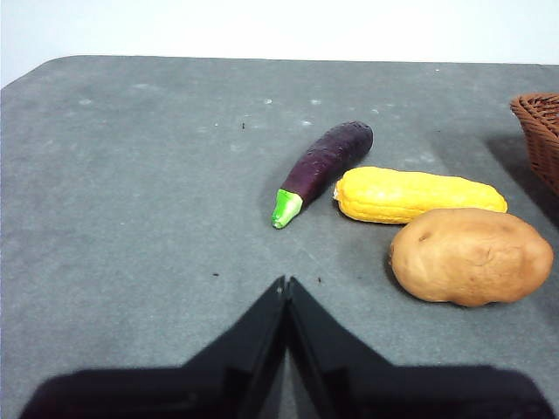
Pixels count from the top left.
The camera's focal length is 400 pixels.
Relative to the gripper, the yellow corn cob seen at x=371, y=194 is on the right.
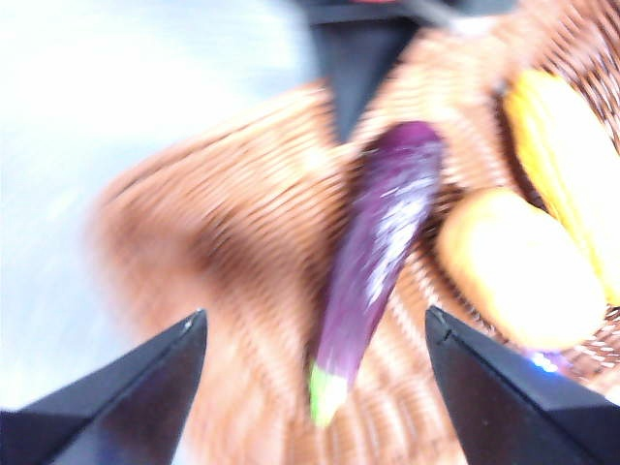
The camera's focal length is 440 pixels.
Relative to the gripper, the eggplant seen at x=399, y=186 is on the right.
